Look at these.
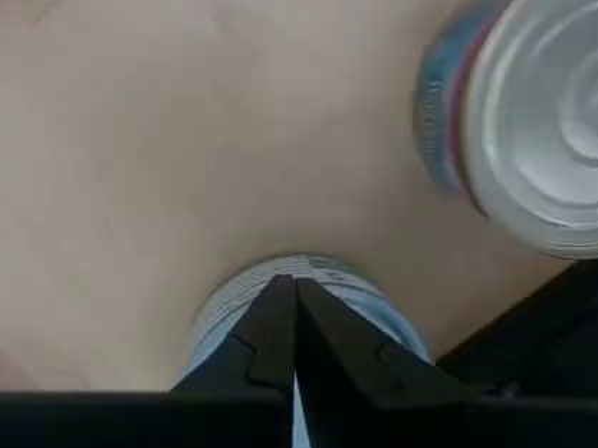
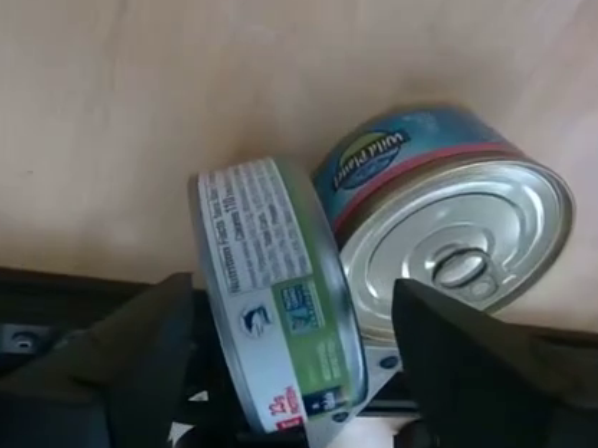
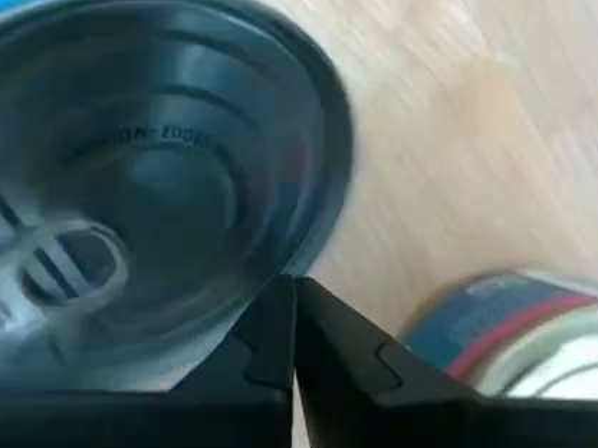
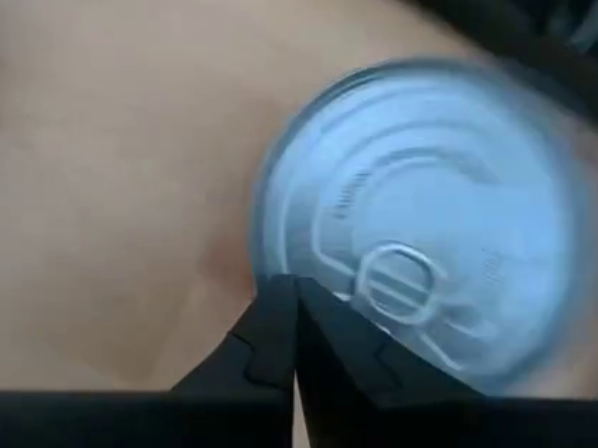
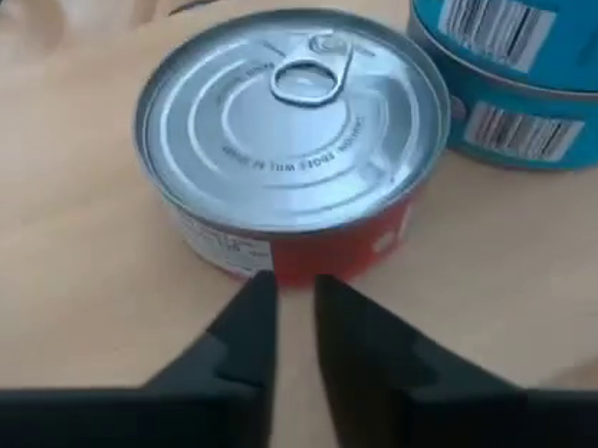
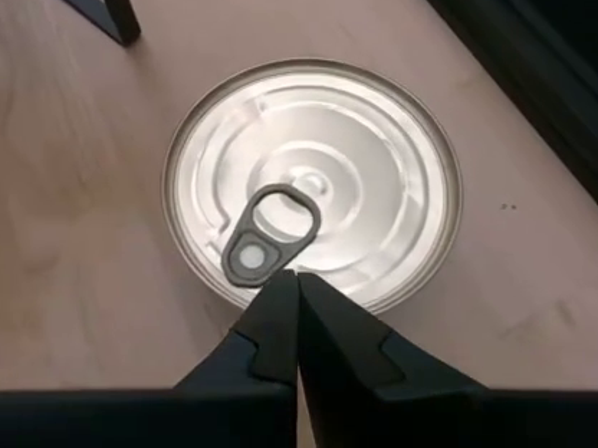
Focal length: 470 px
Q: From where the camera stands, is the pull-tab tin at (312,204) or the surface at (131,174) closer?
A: pull-tab tin at (312,204)
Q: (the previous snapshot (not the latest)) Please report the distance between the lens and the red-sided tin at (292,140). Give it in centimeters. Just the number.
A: 11.1
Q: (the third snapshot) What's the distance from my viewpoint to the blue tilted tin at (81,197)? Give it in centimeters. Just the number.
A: 11.8
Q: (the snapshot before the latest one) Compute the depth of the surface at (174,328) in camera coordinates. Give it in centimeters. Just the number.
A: 12.6
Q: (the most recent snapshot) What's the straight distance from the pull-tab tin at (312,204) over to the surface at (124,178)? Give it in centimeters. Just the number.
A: 8.4
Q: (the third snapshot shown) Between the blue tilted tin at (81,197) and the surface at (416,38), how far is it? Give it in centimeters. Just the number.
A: 10.1
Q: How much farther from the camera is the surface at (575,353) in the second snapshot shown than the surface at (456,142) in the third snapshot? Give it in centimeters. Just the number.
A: 17.9
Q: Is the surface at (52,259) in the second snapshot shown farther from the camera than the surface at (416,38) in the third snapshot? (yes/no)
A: Yes.
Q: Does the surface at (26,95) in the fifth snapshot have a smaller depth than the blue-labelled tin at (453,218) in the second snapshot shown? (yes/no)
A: No.
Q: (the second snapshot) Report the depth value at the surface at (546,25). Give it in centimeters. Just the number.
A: 16.2
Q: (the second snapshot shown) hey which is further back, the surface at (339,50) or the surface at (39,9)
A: surface at (339,50)
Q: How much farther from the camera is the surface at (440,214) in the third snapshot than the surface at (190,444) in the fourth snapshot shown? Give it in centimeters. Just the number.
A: 10.4
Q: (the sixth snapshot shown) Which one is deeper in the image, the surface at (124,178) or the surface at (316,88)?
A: surface at (124,178)
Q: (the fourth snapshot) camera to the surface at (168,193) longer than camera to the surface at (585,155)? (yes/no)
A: No.
